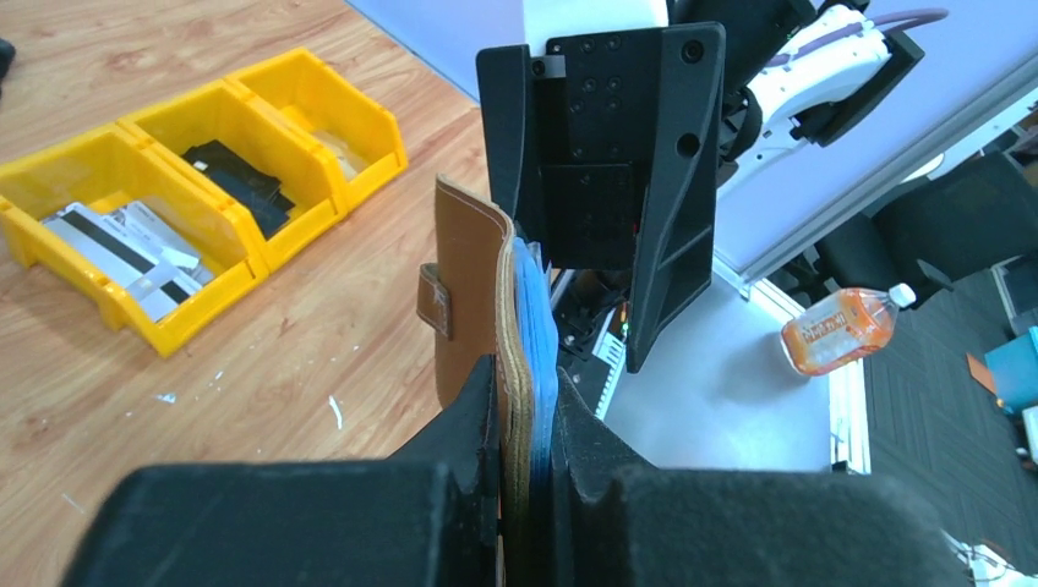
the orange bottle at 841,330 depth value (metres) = 0.80
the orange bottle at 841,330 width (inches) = 4
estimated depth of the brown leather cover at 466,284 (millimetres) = 177
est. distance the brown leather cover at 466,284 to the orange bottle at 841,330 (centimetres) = 80
